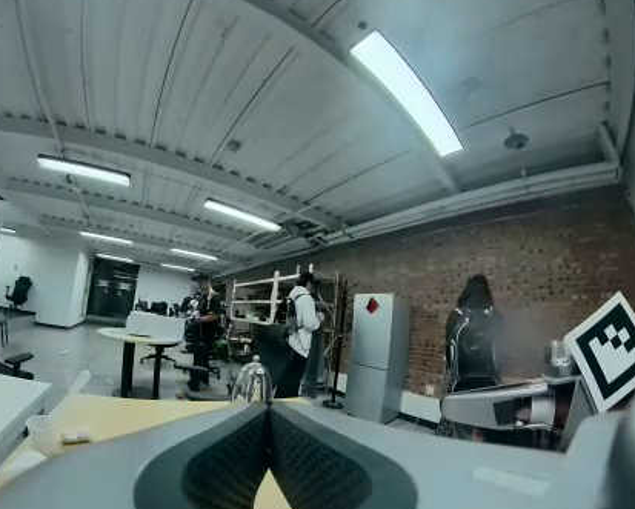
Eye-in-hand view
Of the point at (200, 202) and the point at (271, 497), the camera is closer to the point at (271, 497).
In this image, the depth of the point at (282, 94) is roughly 6 feet.
The range offset of the point at (109, 265) beyond the point at (125, 122) is 7 feet.
From the lens, the point at (272, 326) is about 5 feet away.
The vector from the point at (271, 497) to the point at (200, 202) has a length of 13 feet.
